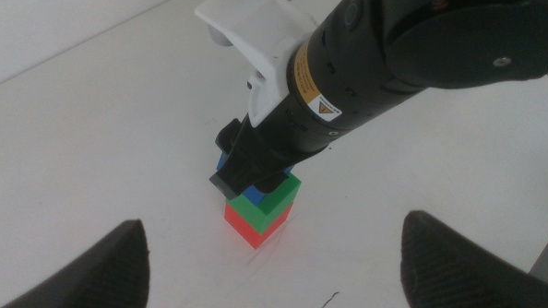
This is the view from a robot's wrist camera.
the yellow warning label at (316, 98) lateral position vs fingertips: 0.9 in right
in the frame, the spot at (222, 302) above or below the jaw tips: below
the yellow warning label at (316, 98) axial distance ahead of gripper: 4.2 in
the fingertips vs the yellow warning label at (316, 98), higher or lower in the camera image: lower
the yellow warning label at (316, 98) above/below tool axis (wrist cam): 0.5 in up
